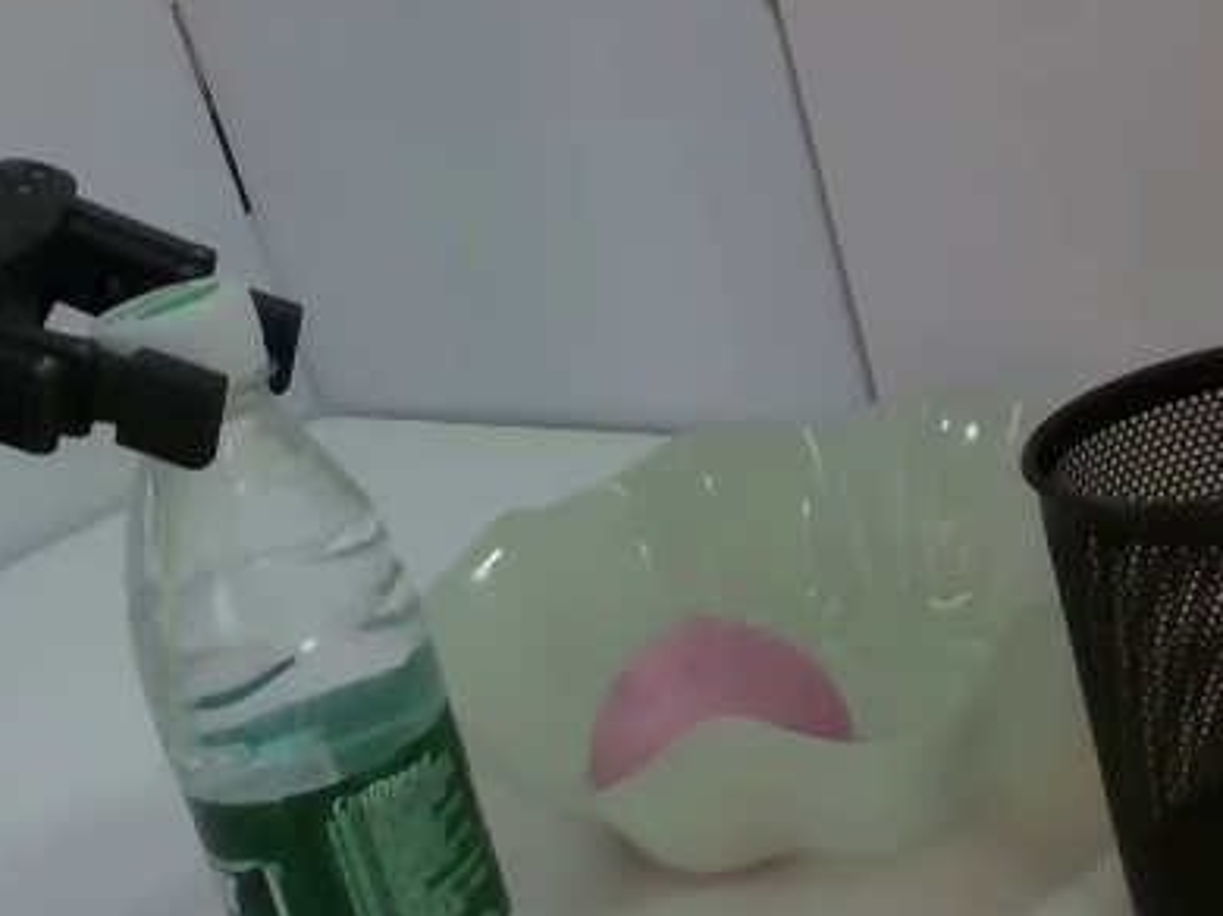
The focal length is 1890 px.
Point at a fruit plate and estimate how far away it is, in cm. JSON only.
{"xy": [879, 537], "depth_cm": 57.4}
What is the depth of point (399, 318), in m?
0.938
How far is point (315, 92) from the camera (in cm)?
90.7
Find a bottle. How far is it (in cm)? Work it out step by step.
Pixel: (286, 660)
Opposite edges: (160, 740), (433, 658)
Size in pixels = √((433 - 160)² + (740 - 658)²) = 285 px
Real size ≈ 5.9 cm
Distance = focal length · real size / size in pixels = 1890 · 5.9 / 285 = 39.1 cm
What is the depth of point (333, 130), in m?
0.909
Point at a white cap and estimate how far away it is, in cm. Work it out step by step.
Pixel: (202, 324)
Opposite edges: (95, 330), (261, 330)
Size in pixels = 261 - 95 = 166 px
Real size ≈ 3.2 cm
Distance = focal length · real size / size in pixels = 1890 · 3.2 / 166 = 36.4 cm
